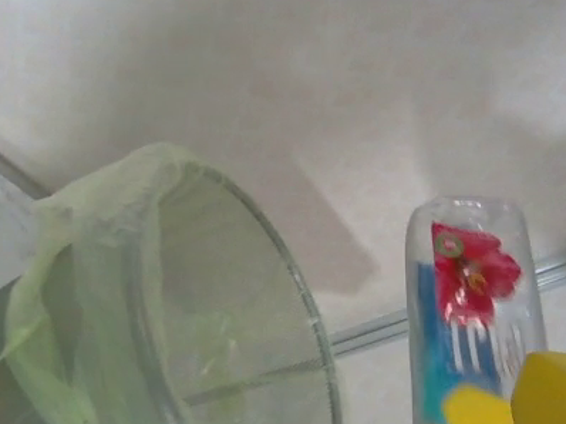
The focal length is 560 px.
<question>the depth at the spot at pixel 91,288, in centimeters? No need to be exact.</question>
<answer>28 centimeters</answer>
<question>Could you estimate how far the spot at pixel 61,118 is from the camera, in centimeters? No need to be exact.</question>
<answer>61 centimeters</answer>
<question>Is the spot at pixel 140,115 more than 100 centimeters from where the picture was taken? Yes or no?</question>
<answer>no</answer>
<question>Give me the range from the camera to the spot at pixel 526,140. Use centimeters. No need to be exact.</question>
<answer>70 centimeters</answer>
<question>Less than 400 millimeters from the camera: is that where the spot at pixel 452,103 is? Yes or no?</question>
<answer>no</answer>
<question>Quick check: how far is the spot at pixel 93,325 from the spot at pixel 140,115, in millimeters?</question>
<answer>382 millimeters</answer>
